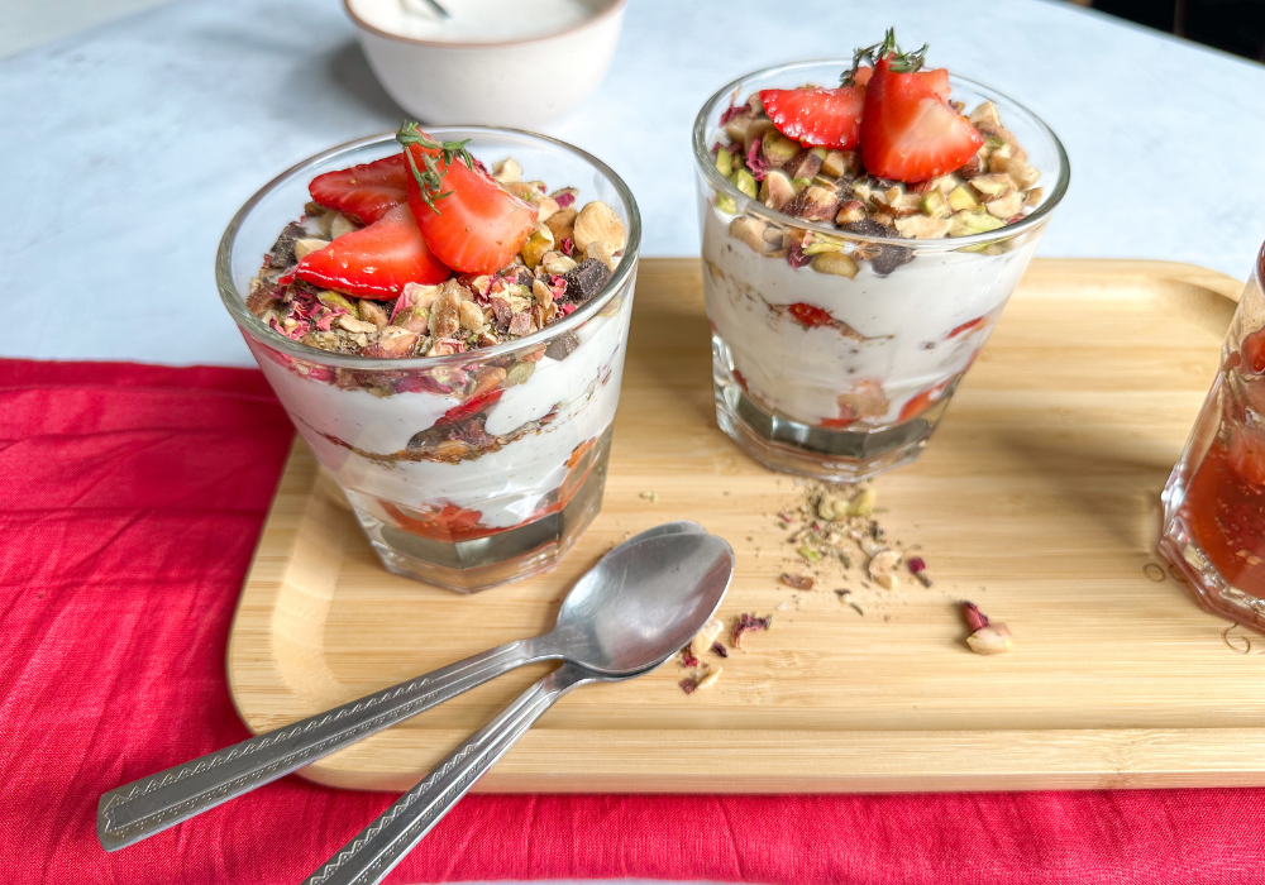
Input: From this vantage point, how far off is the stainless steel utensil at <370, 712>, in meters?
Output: 0.259
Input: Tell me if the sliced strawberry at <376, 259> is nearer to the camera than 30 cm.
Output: yes
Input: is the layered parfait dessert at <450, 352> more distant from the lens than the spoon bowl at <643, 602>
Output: no
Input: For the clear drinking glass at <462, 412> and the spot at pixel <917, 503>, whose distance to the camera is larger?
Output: spot at pixel <917, 503>
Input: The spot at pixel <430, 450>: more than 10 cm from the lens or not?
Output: yes
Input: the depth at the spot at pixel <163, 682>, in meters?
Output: 0.278
